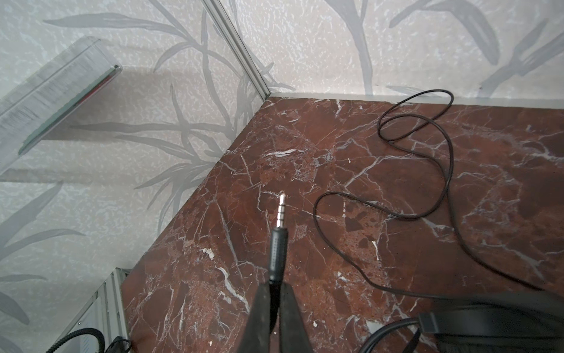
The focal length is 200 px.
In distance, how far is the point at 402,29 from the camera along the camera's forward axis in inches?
14.78

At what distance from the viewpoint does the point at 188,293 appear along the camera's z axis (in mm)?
421

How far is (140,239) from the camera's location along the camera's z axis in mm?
624

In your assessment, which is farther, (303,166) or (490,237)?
(303,166)

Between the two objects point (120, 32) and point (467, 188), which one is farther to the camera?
point (120, 32)

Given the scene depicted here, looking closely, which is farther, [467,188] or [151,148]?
[151,148]

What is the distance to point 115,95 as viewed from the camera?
494 mm

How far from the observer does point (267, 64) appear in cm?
65.9

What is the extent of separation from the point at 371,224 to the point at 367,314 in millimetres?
118

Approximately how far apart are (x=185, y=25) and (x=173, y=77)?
135 mm

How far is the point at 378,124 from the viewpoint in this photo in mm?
429

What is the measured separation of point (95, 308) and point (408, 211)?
794mm

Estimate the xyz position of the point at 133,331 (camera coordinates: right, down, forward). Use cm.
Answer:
(-33.0, 32.2, 43.4)

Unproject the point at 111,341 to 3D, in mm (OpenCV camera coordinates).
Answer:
(-390, 354, 445)

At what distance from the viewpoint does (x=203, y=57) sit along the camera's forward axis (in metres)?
0.610

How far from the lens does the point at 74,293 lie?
1.780 feet

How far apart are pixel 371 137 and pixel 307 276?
0.914 ft
